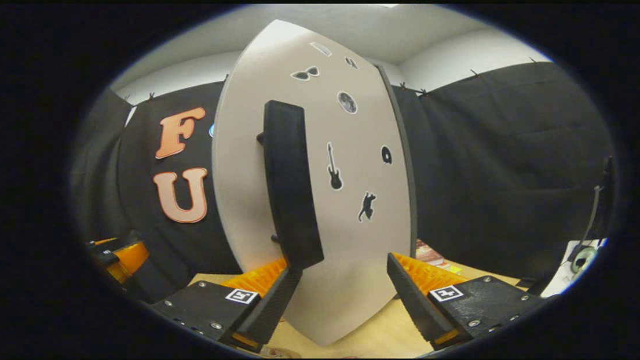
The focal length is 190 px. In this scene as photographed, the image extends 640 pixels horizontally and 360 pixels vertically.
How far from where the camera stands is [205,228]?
738 mm

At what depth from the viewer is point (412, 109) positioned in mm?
1093

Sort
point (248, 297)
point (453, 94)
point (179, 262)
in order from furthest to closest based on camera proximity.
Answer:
1. point (453, 94)
2. point (179, 262)
3. point (248, 297)

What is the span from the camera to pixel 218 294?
6.7cm

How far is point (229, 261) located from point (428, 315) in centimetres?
91.0

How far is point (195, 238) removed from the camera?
71.9 centimetres

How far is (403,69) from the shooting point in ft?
5.722

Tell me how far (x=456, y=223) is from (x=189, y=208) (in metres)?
1.501

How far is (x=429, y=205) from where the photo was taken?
1.032 m

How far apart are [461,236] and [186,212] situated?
1.556 meters

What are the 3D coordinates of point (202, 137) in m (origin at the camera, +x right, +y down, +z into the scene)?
(-0.566, -0.249, 0.770)

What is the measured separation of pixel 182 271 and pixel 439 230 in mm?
1558

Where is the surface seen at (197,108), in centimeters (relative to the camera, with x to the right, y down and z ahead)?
(-63.3, -43.8, 76.7)

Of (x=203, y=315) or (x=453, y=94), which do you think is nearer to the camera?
(x=203, y=315)

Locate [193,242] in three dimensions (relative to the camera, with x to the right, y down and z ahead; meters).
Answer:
(-0.618, 0.313, 0.713)

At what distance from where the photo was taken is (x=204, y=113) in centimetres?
77.9

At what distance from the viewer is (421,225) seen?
3.317 feet

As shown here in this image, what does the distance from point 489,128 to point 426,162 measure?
1.620ft

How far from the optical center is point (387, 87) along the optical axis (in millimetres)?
399

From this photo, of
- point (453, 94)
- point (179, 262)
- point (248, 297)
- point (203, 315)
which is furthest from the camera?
point (453, 94)

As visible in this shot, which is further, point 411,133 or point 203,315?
point 411,133

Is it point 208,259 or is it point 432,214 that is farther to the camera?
point 432,214

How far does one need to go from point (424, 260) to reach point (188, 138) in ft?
3.805
